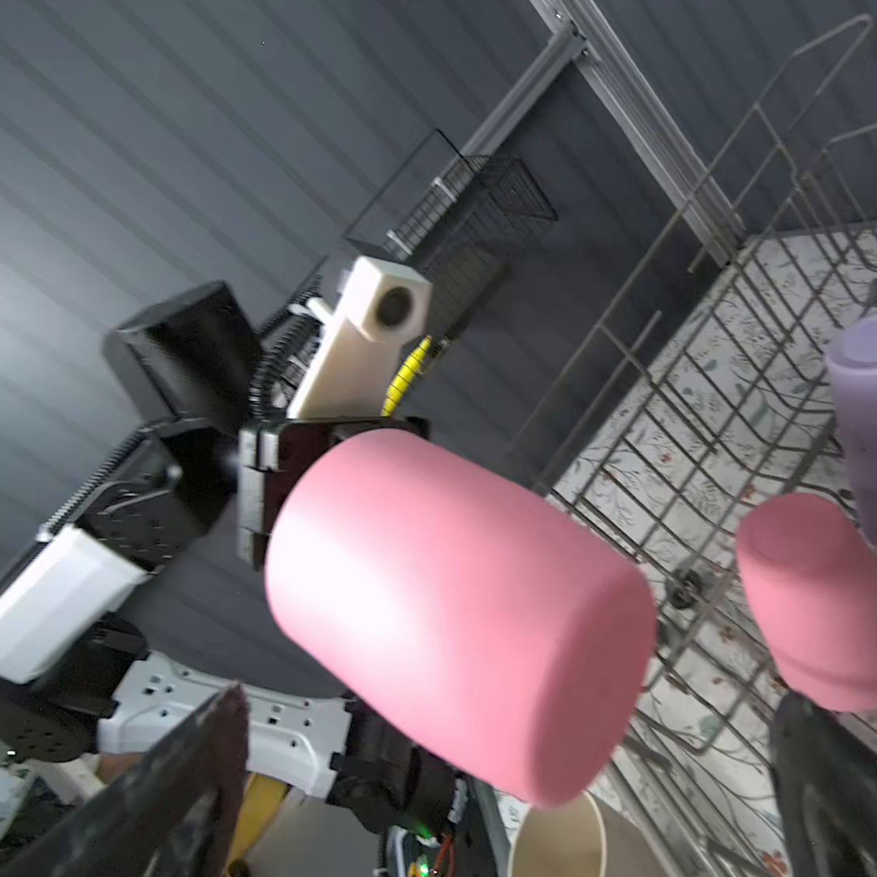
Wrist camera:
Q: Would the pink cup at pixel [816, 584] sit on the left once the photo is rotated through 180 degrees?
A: yes
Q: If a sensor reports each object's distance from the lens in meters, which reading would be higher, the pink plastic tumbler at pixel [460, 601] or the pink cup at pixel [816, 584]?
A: the pink cup
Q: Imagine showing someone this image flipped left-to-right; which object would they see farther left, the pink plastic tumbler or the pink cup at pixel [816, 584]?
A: the pink cup
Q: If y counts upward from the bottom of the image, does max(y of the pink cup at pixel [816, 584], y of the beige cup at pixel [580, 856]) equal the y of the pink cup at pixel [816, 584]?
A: yes
